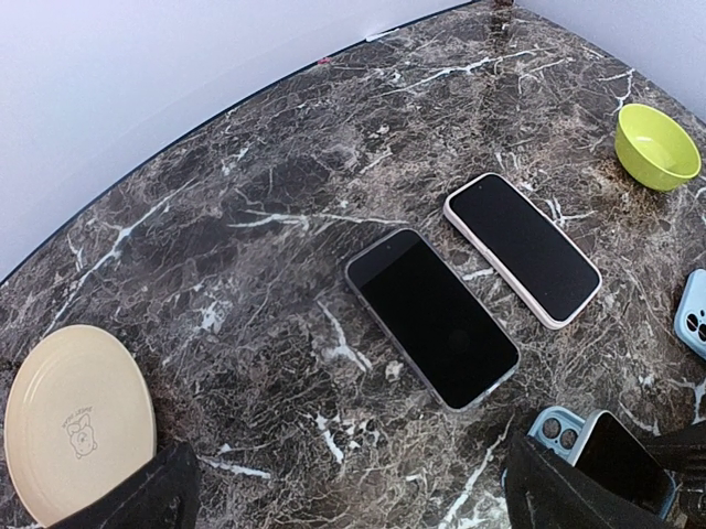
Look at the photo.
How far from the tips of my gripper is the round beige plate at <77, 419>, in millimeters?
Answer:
319 mm in a straight line.
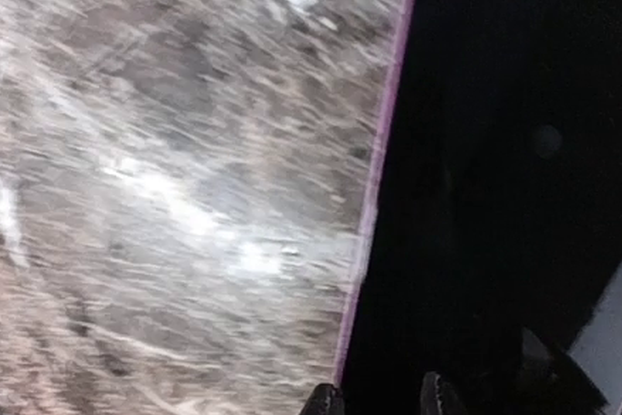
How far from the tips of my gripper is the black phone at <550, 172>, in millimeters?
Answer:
64 mm in a straight line.
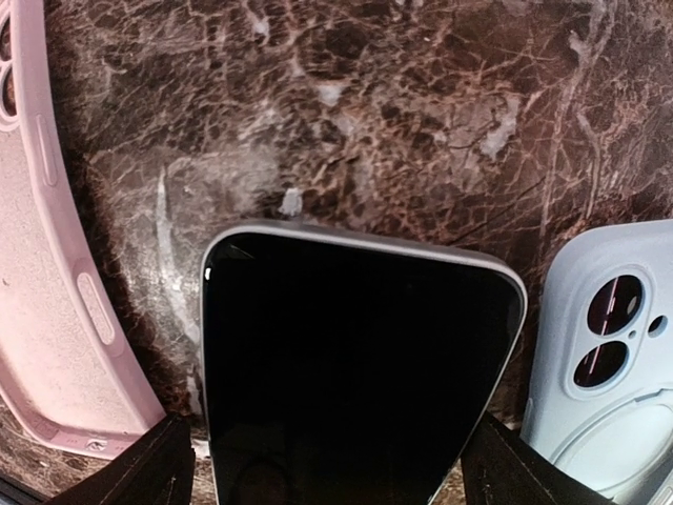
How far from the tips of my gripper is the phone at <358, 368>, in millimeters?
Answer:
33 mm in a straight line.
